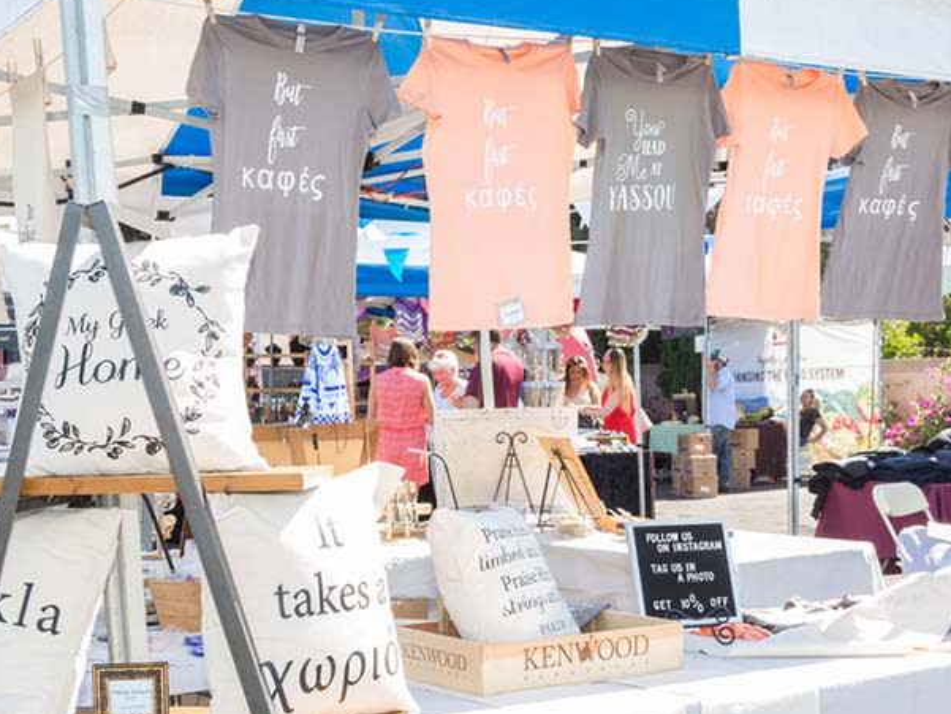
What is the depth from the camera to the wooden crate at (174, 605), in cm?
359.4
